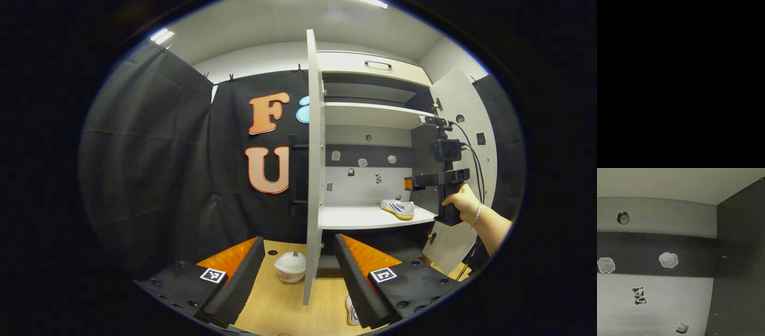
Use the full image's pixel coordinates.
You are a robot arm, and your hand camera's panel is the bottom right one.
Q1. What's the camera depth reading for the surface at (711, 274), in centimetres?
A1. 44.4 cm.

Q2. At what distance from the camera does the surface at (709, 305) appear, in centimetres?
A2. 44.1 cm.

Q3. What's the z-distance of the surface at (637, 231) from the camera, in centimetres?
A3. 40.7 cm.

Q4. Could you tell me how far apart the surface at (637, 231) and the surface at (711, 274) really are, in centimetres?
A4. 24.1 cm.

Q5. farther from camera: the surface at (761, 280) than the surface at (712, 212)? Return a boolean.
A5. False

Q6. What depth would a depth sensor at the camera report for the surface at (699, 293), in centimetres?
A6. 43.6 cm.

Q7. Distance of the surface at (674, 326) from camera < 20 cm? Return a boolean.
A7. False

